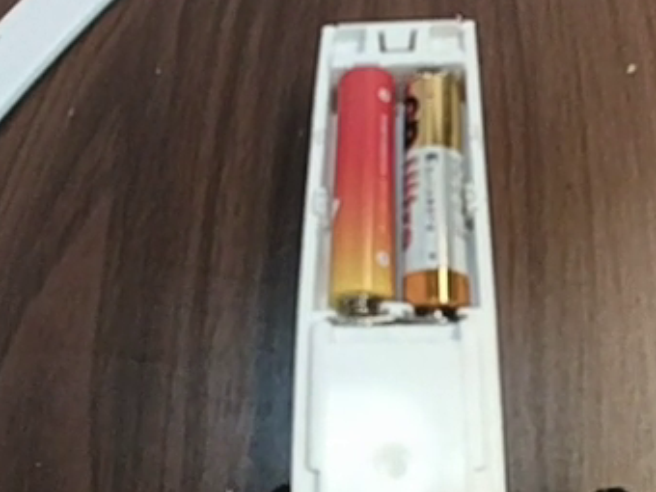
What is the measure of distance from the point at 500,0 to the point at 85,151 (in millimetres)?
105

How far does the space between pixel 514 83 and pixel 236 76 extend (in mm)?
63

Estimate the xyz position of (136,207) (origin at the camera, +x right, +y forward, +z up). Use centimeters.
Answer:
(-4.1, 13.5, 0.8)

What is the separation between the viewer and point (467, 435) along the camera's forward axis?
82mm

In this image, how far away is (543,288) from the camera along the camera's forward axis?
11.4 centimetres

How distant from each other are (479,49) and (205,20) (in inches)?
2.72

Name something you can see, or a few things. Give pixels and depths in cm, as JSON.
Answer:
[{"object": "remote", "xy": [398, 473], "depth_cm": 8.2}, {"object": "cover", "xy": [2, 97], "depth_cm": 15.2}]

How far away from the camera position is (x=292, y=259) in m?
0.125

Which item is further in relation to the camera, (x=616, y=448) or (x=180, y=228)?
(x=180, y=228)

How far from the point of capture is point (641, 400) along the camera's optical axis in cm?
10.2

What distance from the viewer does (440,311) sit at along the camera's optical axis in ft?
0.307

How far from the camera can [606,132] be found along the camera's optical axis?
12.5 cm

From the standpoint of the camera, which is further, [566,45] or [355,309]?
[566,45]

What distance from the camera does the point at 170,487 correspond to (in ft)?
0.361

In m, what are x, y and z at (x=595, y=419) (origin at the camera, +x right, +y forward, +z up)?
(0.045, 0.103, -0.031)

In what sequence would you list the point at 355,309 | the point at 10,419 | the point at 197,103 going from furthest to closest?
the point at 197,103 → the point at 10,419 → the point at 355,309

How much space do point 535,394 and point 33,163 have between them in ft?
0.399

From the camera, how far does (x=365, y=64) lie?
11.3 cm
